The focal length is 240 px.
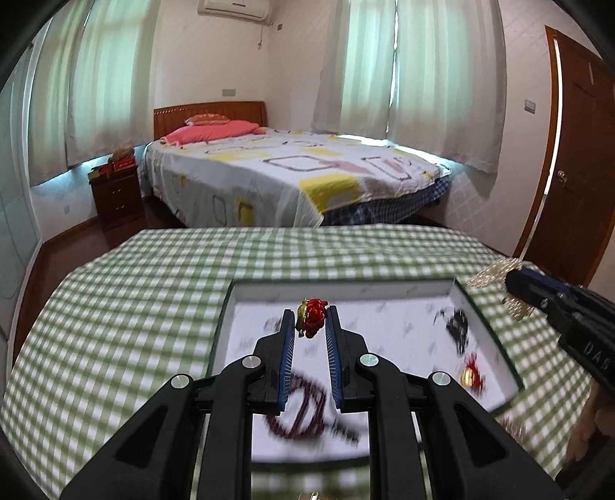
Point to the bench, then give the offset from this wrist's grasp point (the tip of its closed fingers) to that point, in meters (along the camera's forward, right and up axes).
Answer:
(127, 319), offset (0.119, -0.259, -0.052)

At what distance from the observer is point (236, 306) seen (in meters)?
0.295

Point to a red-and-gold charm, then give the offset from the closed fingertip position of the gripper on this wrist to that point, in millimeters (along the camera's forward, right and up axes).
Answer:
(311, 316), offset (-20, 1, 6)

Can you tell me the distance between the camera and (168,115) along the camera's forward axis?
1.676m

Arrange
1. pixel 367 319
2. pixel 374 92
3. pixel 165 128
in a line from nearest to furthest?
1. pixel 367 319
2. pixel 374 92
3. pixel 165 128

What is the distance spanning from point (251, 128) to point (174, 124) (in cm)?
80.0

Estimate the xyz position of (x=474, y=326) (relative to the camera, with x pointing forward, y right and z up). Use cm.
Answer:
(26.3, 23.0, -9.7)

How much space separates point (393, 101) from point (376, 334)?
1890mm

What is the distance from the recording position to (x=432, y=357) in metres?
0.240

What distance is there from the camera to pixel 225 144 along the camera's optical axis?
132.4 cm

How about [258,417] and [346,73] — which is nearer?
[258,417]

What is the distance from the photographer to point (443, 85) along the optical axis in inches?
43.73

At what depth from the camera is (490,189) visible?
128.3cm

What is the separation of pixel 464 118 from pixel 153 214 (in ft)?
8.402

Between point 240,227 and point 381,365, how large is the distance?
2.455ft

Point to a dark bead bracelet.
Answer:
(299, 415)

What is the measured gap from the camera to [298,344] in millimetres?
255

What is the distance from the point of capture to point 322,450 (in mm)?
154

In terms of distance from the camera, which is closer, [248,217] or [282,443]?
[282,443]

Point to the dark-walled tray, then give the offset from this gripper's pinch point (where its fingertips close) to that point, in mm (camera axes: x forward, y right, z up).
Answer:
(221,331), offset (100, -95, -44)

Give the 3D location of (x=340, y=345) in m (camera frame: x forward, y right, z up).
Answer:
(0.084, 0.011, -0.033)
